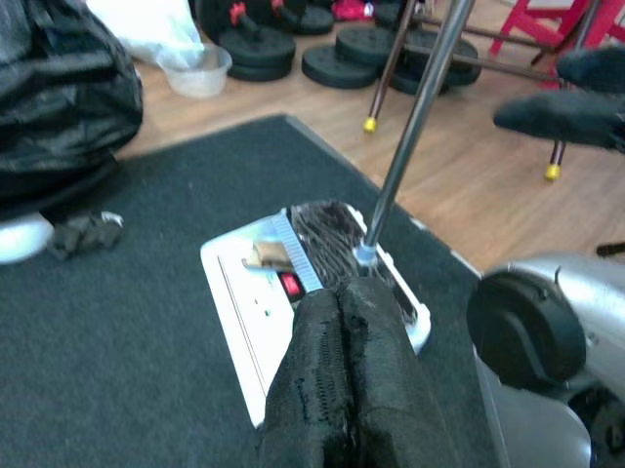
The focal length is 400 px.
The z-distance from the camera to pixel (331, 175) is 78 cm.
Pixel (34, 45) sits 62 cm from the camera.
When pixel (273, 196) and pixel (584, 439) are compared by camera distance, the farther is pixel (273, 196).
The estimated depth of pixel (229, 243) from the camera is 59 cm.
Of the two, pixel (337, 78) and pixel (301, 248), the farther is pixel (337, 78).
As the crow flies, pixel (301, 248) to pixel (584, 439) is 35 cm.
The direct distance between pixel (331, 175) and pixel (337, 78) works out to 35 cm.
